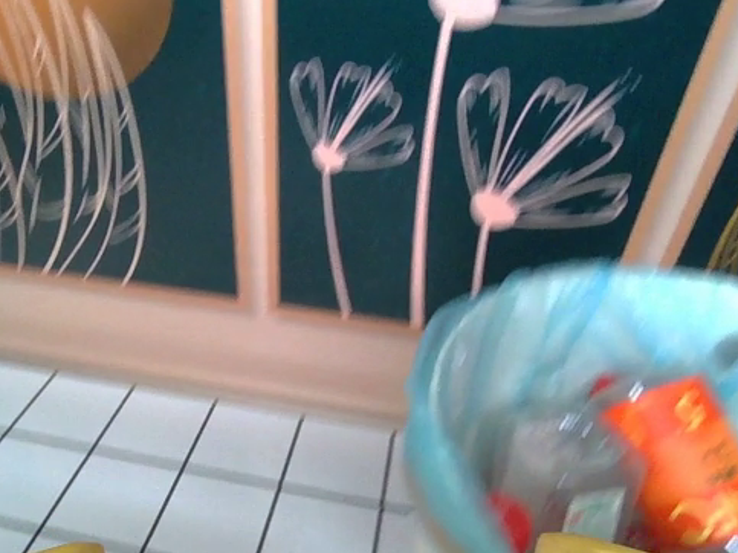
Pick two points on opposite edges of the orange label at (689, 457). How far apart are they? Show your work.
True size ≈ 7.6 cm
Opposite edges: (659, 387), (724, 540)
Size in pixels = √((724 − 659)² + (540 − 387)²) = 166 px
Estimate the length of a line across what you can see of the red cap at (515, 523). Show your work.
True size ≈ 2.6 cm
Opposite edges: (500, 493), (528, 546)
Size in pixels = √((528 − 500)² + (546 − 493)²) = 60 px
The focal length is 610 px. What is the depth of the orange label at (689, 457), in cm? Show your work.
Distance from the camera = focal length × true size ÷ size in pixels = 610 × 7.6 ÷ 166 = 27.9 cm
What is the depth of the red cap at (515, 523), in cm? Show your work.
Distance from the camera = focal length × true size ÷ size in pixels = 610 × 2.6 ÷ 60 = 26.4 cm
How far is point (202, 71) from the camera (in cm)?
50.1
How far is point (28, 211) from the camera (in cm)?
62.9
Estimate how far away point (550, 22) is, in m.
0.426
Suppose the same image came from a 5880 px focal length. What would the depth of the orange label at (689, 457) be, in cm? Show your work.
Distance from the camera = focal length × true size ÷ size in pixels = 5880 × 7.6 ÷ 166 = 269.2 cm
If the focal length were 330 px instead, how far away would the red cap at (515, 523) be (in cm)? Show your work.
Distance from the camera = focal length × true size ÷ size in pixels = 330 × 2.6 ÷ 60 = 14.3 cm
